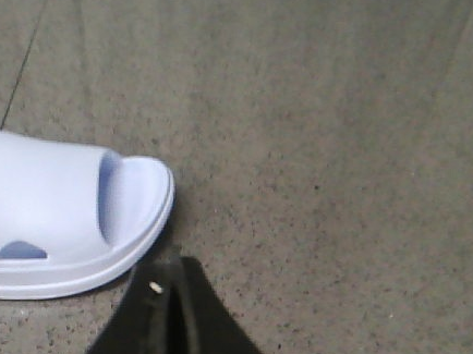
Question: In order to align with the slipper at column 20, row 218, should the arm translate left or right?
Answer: Horizontally, the slipper at column 20, row 218 is offset from the gripper to the left.

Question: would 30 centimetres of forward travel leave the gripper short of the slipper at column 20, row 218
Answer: no

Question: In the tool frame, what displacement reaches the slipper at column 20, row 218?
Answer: In the gripper's frame, the offset from the fingertips to the slipper at column 20, row 218 is 8.1 centimetres to the left, 6.6 centimetres down and 16.8 centimetres forward.

